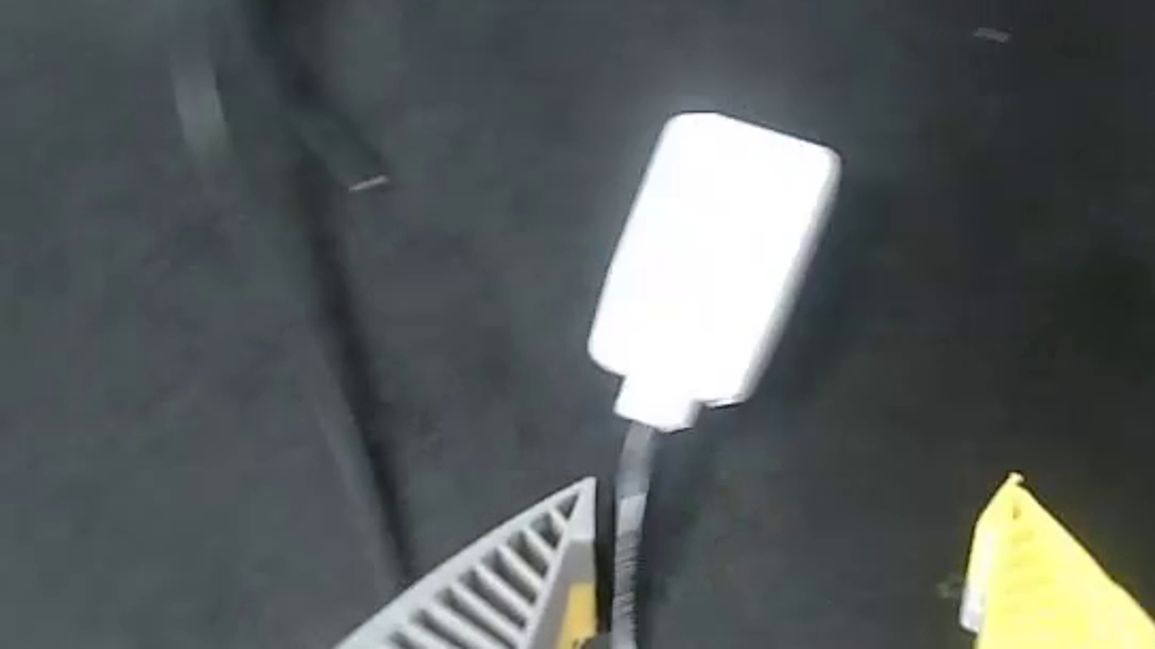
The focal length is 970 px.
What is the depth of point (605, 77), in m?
0.209
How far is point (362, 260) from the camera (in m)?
0.213
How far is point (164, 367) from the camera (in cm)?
21.8
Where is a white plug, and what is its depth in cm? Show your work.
Position in the image: (734, 196)
Opposite edges: (648, 424), (760, 129)
Span in the image = √((760 - 648)² + (424 - 129)²) = 316 px
True span ≈ 5.8 cm
Depth = focal length · true span / span in the image = 970 · 5.8 / 316 = 17.8 cm
